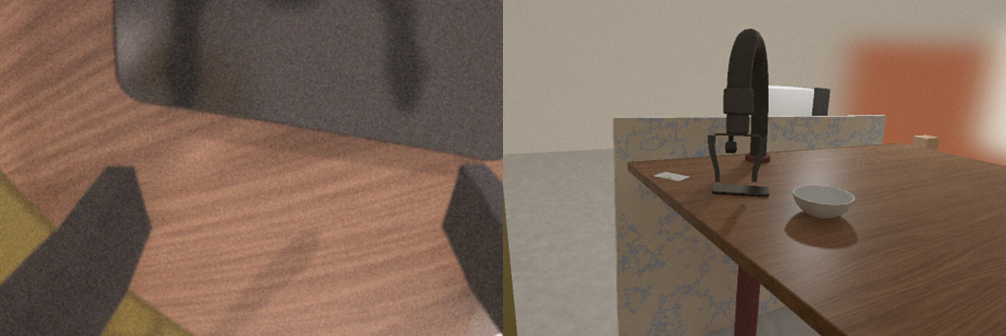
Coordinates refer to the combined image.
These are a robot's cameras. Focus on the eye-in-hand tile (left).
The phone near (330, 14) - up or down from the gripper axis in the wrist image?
Up
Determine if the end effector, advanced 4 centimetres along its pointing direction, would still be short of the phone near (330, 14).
No
